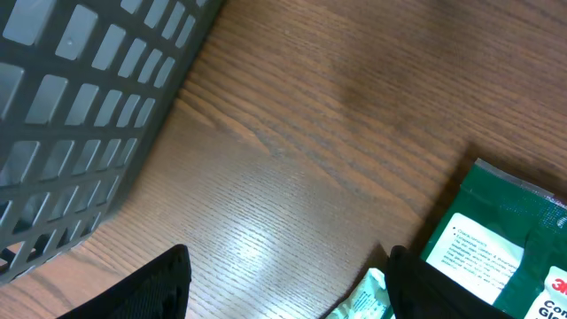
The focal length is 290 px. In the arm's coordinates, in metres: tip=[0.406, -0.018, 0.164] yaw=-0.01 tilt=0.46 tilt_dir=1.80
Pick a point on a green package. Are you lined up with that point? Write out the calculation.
Green package: at (497, 246)
Where the gripper would land: (306, 194)
Gap right in the image ≈ 0.141 m
Gap up in the image ≈ -0.030 m
Image right, in the arm's axes = (cos(yaw), sin(yaw)) = (cos(-0.01), sin(-0.01)) = (1.000, -0.010)
Image up, in the arm's axes = (-sin(yaw), cos(yaw)) = (0.010, 1.000)
Move = gap right * image right + gap up * image up = 0.141 * (1.000, -0.010) + (-0.030) * (0.010, 1.000) = (0.141, -0.031) m
Goal = tip + move = (0.406, -0.018) + (0.141, -0.031) = (0.547, -0.049) m
Distance to move = sqrt(0.141^2 + (-0.031)^2) = 0.144 m
Lined up (within 0.02 m)? 0.144 >= 0.02, so no
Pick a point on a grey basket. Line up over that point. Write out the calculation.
Grey basket: at (97, 54)
Where the gripper would land: (306, 194)
Gap right in the image ≈ -0.109 m
Gap up in the image ≈ 0.089 m
Image right, in the arm's axes = (cos(yaw), sin(yaw)) = (cos(-0.01), sin(-0.01)) = (1.000, -0.010)
Image up, in the arm's axes = (-sin(yaw), cos(yaw)) = (0.010, 1.000)
Move = gap right * image right + gap up * image up = -0.109 * (1.000, -0.010) + 0.089 * (0.010, 1.000) = (-0.108, 0.090) m
Goal = tip + move = (0.406, -0.018) + (-0.108, 0.090) = (0.298, 0.072) m
Distance to move = sqrt((-0.108)^2 + 0.090^2) = 0.141 m
Lined up to begin with (within 0.02 m)? 0.141 >= 0.02, so no
